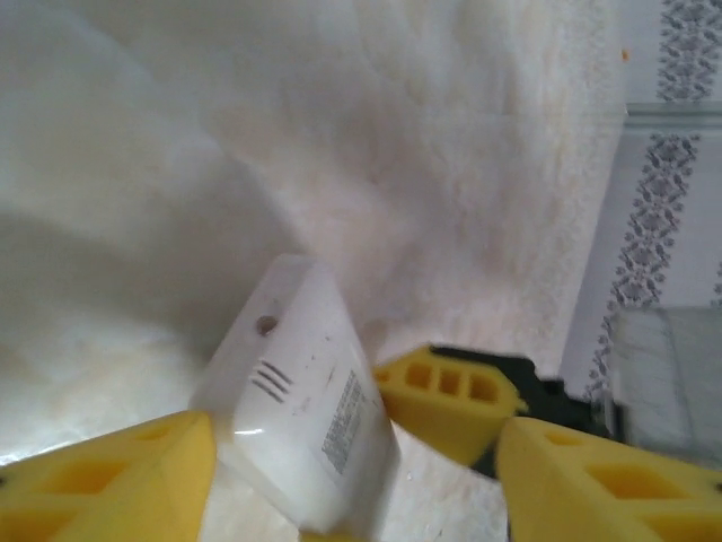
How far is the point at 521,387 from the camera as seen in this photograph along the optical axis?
0.157 m

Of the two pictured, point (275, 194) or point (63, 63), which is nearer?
point (63, 63)

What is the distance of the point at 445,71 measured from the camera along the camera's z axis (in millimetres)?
217

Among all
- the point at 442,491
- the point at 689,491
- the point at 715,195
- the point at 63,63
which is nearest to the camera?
the point at 689,491

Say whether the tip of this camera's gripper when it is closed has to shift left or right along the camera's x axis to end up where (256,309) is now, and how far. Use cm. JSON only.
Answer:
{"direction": "left", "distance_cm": 2.5}

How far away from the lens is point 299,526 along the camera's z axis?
0.132m

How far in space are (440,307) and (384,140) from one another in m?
0.120

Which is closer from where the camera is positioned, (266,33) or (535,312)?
(266,33)

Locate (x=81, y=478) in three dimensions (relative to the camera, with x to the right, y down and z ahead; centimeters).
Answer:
(-4.4, 3.3, 7.1)

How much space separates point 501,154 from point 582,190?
30.8 centimetres

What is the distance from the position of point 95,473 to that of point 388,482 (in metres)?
0.128

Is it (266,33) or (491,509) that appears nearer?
(266,33)

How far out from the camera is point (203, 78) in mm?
116

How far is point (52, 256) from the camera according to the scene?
3.80 inches

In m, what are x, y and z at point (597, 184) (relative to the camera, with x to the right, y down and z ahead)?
(0.342, -0.126, 0.617)

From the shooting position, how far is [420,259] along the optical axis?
0.237 m

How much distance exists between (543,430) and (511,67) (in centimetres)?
26.6

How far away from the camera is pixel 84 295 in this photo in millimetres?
103

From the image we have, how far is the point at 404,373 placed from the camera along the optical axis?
0.172 metres

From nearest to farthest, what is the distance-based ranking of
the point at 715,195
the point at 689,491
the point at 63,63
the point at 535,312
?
the point at 689,491 < the point at 63,63 < the point at 535,312 < the point at 715,195

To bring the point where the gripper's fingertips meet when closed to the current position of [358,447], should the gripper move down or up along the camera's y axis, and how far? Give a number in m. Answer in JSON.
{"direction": "down", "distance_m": 0.022}

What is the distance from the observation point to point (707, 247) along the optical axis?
0.679 m

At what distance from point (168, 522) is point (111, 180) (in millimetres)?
75

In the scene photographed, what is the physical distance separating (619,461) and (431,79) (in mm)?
183

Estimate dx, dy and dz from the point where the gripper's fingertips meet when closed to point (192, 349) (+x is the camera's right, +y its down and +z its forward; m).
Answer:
(-0.049, -0.012, 0.037)

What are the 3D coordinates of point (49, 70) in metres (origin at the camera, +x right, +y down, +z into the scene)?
(-0.062, -0.041, 0.089)

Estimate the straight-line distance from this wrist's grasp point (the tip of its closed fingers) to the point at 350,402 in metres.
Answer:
0.045
